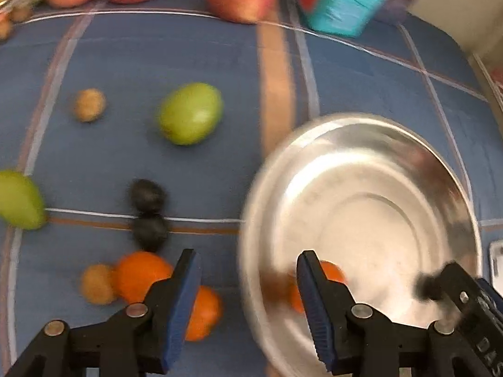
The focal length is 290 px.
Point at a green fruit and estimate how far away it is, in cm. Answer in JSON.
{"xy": [190, 114], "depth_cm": 18.6}
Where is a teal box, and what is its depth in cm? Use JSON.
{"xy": [337, 3], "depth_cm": 25.0}
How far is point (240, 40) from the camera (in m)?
0.254
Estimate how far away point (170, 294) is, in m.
0.082
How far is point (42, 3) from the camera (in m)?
0.233
